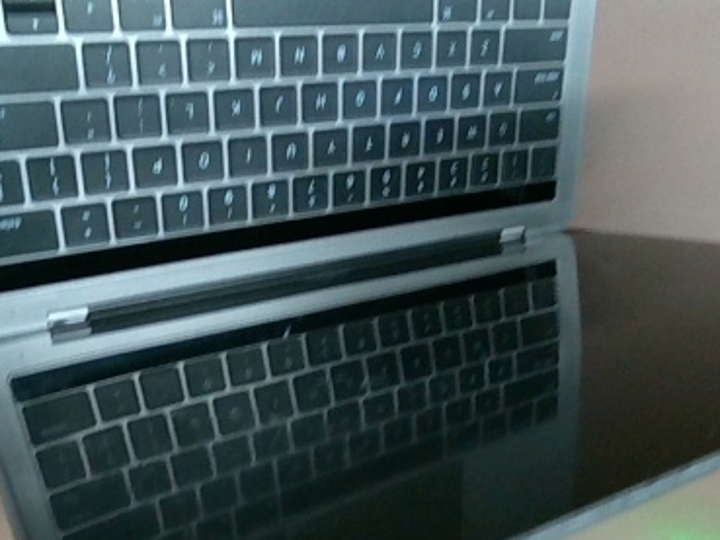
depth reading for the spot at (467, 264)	340 mm
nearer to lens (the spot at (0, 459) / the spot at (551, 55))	the spot at (0, 459)
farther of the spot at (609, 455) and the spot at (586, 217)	the spot at (586, 217)
